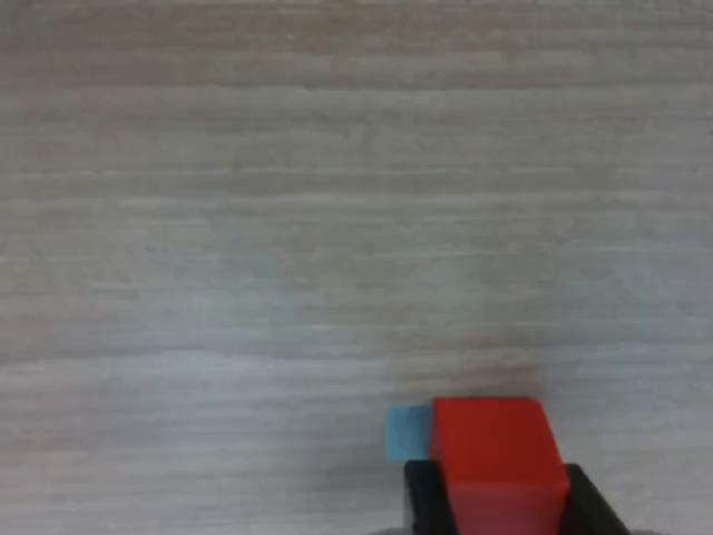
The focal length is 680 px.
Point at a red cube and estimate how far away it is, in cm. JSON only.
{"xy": [494, 446], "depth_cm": 14.7}
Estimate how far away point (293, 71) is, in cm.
12.1
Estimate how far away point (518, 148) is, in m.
0.131
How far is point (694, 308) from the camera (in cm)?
15.2
